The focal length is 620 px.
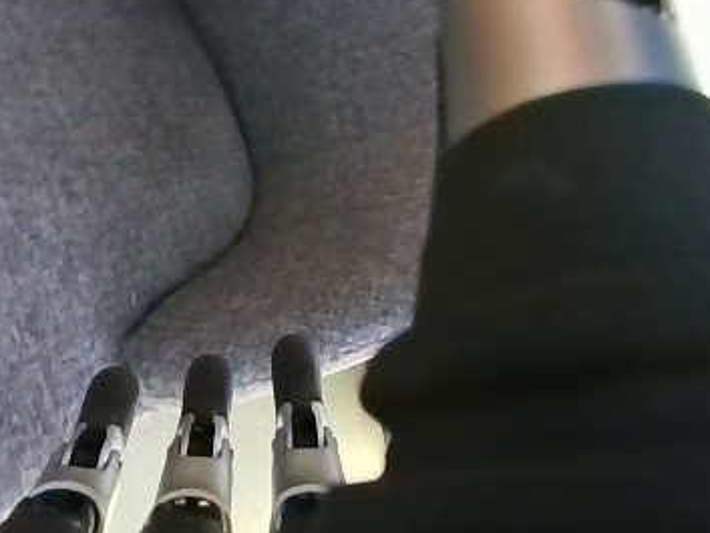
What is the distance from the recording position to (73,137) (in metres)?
0.488

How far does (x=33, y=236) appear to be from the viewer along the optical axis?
421 mm

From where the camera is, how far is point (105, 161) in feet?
1.694

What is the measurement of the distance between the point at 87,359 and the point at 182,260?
162 millimetres

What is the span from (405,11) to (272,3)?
0.552 ft

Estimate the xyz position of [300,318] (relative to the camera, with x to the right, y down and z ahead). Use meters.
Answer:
(-0.040, 0.038, 0.451)

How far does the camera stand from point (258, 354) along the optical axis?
440mm

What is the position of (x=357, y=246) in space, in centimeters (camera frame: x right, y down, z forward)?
(0.1, -1.8, 53.3)

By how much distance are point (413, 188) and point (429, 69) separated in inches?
8.19

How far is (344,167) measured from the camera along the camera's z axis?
2.297ft

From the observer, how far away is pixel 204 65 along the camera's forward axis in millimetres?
770

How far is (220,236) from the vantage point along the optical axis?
66.3 centimetres

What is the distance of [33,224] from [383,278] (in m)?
0.264

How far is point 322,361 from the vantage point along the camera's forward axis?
1.460 ft

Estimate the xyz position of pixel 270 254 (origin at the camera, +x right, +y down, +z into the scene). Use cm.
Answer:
(-8.1, -1.2, 58.5)

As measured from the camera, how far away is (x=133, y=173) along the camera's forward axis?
54.8 cm

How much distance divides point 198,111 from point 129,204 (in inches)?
8.53
